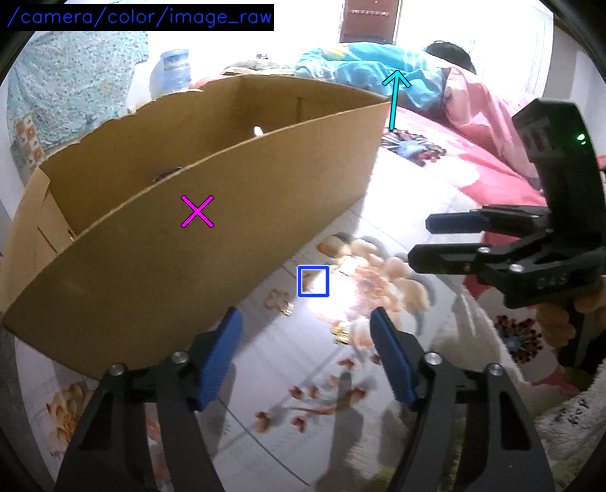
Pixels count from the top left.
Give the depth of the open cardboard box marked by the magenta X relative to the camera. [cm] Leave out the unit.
8.6
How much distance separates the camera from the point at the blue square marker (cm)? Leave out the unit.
18.1
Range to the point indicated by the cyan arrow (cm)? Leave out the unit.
51.0
